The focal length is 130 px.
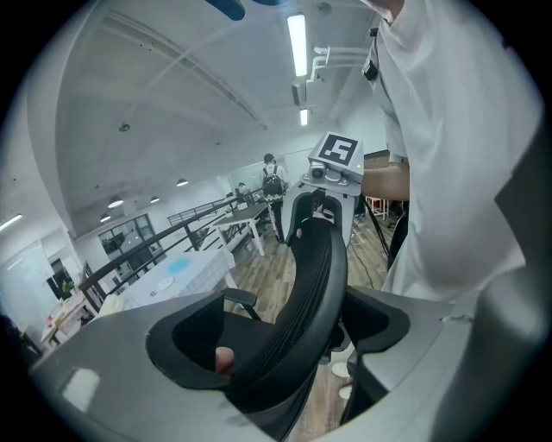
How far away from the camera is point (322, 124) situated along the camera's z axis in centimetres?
461.3

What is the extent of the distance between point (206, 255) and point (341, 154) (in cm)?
125.4

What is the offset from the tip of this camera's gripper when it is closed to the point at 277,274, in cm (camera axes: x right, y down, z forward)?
(-2.7, 71.7, 171.2)

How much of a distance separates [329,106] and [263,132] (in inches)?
117.01

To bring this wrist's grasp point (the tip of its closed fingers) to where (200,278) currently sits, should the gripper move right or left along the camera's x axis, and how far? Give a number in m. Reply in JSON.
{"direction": "left", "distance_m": 0.599}

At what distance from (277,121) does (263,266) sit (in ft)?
17.512

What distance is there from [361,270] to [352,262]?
195 mm

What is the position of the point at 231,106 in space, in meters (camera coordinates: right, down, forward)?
(-1.354, -3.332, 2.918)

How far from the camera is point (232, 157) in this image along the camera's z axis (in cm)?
569.6

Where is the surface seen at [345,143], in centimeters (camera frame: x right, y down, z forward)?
(11.5, -13.5, 19.1)

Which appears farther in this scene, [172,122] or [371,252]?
[172,122]

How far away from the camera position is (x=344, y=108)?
3355mm

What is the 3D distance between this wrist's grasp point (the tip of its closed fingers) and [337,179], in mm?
183

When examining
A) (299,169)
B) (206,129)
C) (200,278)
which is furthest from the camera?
(299,169)

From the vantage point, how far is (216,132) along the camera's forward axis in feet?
13.570

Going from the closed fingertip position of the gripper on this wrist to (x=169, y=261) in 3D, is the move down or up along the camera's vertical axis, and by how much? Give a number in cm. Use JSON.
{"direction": "down", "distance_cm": 37.9}

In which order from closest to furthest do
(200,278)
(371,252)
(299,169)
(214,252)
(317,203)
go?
(317,203)
(200,278)
(214,252)
(371,252)
(299,169)

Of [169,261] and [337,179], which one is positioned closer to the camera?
[337,179]

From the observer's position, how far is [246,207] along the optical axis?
3036 mm

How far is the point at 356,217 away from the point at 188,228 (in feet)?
11.653

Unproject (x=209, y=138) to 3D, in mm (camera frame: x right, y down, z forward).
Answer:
(-2804, -3381, 4390)

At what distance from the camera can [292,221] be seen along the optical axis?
21.0 centimetres

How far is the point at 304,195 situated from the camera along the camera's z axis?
0.748 ft

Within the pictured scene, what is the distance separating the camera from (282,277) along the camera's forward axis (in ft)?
5.733

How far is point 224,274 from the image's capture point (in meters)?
1.137

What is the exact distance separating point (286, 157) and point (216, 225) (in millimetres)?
4544

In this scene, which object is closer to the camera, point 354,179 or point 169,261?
point 354,179
